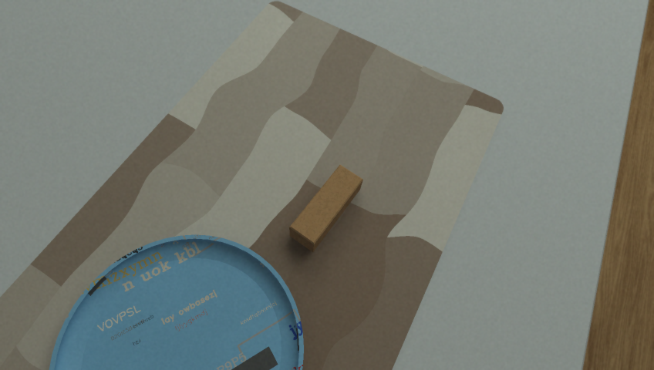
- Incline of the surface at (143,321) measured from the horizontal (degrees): 0
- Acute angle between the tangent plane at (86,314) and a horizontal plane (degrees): 26
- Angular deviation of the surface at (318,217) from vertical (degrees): 90
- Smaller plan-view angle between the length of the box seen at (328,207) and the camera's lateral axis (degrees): 55
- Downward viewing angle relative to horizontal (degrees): 64
